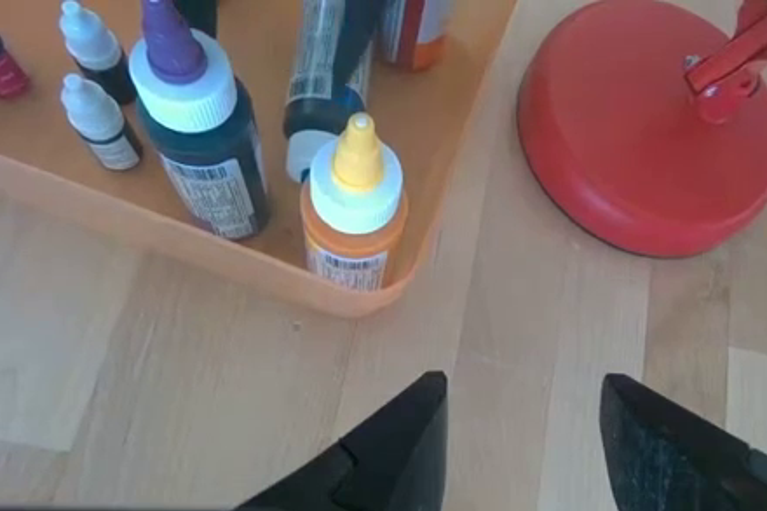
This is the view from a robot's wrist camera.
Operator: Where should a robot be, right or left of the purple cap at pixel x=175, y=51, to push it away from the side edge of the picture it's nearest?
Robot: Left
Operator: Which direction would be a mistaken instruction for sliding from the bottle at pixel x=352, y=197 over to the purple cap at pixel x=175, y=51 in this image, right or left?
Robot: Right
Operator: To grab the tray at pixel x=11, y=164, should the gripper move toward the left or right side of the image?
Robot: Left
